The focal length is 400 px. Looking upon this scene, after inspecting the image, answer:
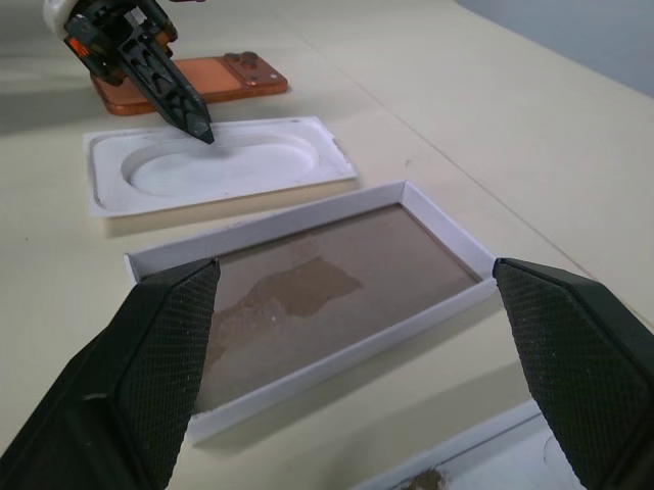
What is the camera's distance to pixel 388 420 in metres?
0.18

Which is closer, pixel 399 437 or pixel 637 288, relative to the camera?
pixel 399 437

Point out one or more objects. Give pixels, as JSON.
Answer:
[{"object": "phone", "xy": [193, 80]}]

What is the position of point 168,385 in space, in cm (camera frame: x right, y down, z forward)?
(-2.6, 2.4, 6.9)

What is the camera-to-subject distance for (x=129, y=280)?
0.22 meters

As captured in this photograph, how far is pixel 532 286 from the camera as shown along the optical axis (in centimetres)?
8.5

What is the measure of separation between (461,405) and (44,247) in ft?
0.78

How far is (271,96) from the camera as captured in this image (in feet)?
1.31

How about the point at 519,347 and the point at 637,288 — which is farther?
the point at 637,288

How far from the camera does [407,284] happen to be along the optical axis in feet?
0.78

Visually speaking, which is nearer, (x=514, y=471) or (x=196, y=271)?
(x=196, y=271)

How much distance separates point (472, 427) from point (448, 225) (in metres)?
0.13

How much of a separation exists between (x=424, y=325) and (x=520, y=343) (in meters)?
0.12

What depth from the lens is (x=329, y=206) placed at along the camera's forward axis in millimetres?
266

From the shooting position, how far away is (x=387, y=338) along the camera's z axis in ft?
0.66

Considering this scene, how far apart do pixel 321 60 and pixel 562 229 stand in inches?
12.85

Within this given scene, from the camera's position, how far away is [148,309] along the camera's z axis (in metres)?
0.07

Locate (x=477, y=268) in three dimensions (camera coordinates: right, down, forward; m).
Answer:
(0.098, 0.015, 0.251)
